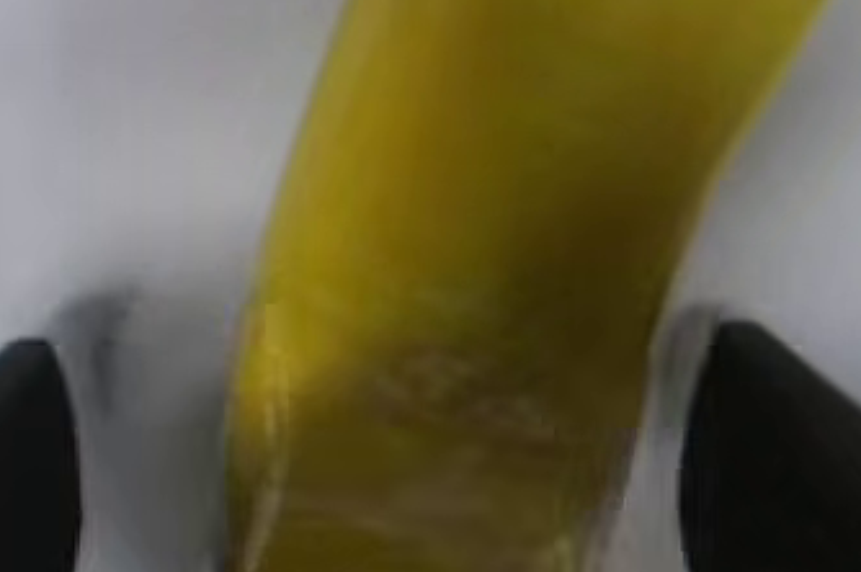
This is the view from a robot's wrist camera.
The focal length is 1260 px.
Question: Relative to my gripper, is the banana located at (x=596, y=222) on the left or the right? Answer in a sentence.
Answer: The banana located at (x=596, y=222) is positioned to the gripper's right.

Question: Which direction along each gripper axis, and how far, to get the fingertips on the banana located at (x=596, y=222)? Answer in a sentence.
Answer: You'd move 0.8 inches to the right, 0.8 inches up and 0.2 inches forward.

